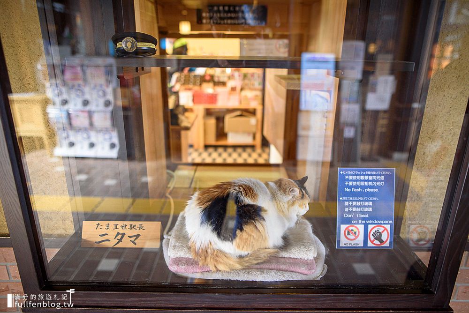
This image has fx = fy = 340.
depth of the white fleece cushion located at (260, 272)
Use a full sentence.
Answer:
The distance between the lens and the white fleece cushion located at (260, 272) is 113.2 centimeters.
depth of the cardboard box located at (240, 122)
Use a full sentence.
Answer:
The distance between the lens and the cardboard box located at (240, 122) is 368.5 centimeters.
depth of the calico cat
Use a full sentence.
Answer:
The distance between the lens and the calico cat is 115.0 centimeters.
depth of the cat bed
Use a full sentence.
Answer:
The distance between the lens and the cat bed is 114.4 centimeters.
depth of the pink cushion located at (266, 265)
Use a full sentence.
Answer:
The distance between the lens and the pink cushion located at (266, 265) is 115.6 centimeters.
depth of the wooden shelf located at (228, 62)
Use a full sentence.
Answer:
The distance between the lens and the wooden shelf located at (228, 62) is 122.2 centimeters.
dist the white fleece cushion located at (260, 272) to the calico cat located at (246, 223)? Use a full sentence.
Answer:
The Euclidean distance from the white fleece cushion located at (260, 272) to the calico cat located at (246, 223) measures 16.7 centimeters.
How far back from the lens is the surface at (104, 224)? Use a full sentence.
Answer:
The surface at (104, 224) has a depth from the camera of 121.2 centimeters.
